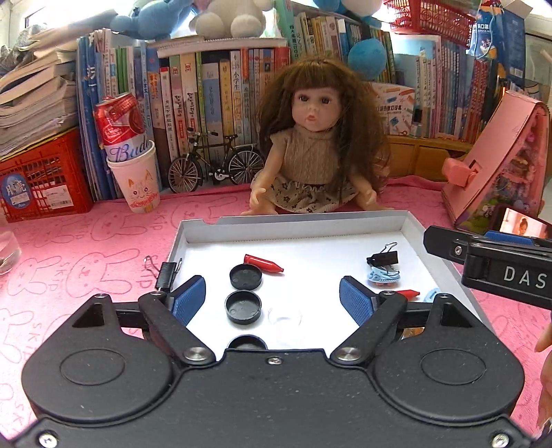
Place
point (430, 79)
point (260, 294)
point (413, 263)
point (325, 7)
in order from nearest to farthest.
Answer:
point (260, 294), point (413, 263), point (325, 7), point (430, 79)

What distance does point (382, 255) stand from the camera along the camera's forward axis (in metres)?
0.28

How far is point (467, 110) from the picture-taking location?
18.25 inches

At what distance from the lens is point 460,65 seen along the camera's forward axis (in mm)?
394

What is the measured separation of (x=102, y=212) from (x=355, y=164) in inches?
16.39

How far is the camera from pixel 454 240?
0.12 m

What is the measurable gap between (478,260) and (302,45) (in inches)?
17.48

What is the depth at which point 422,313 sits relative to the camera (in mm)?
83

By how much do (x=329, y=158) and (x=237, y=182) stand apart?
163mm

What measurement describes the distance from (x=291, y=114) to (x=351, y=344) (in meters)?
0.33

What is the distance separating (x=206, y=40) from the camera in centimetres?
32.4

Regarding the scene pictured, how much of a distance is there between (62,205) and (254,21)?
470 mm

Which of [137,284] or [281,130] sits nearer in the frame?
[137,284]

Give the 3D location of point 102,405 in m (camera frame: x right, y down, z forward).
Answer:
(-0.036, 0.040, 0.034)

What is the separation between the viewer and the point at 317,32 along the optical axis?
0.37 m

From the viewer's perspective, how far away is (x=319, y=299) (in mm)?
247

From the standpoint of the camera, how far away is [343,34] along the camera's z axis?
1.243ft

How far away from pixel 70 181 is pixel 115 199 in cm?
9.4

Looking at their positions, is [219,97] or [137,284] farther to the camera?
[219,97]

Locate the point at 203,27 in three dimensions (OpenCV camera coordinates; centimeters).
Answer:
(-12.2, -32.3, 33.9)

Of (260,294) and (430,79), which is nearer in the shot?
(260,294)

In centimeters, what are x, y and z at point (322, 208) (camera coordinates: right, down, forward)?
(6.9, -1.3, 36.9)

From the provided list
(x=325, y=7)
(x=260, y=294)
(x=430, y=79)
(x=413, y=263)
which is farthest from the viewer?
(x=430, y=79)
